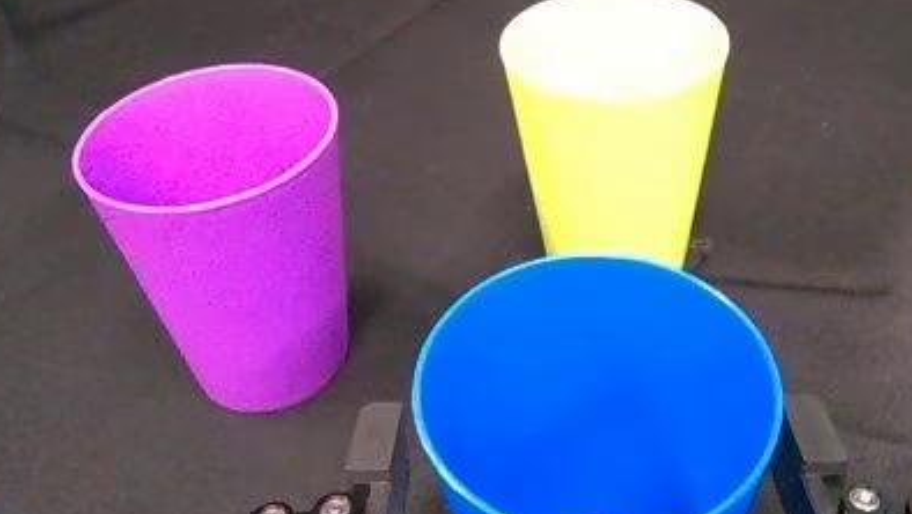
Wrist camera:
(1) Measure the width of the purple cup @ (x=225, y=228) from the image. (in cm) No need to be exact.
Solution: Just about 6 cm.
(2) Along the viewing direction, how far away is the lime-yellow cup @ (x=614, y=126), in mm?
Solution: Maybe 234 mm.
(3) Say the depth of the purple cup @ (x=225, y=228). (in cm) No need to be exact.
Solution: Its depth is about 20 cm.
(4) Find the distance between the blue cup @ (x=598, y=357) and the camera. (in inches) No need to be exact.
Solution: Around 7 in.
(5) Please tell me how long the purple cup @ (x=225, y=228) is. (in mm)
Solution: It's 92 mm long.
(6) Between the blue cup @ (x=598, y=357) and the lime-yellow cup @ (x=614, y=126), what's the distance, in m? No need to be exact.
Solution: Around 0.07 m, point to point.
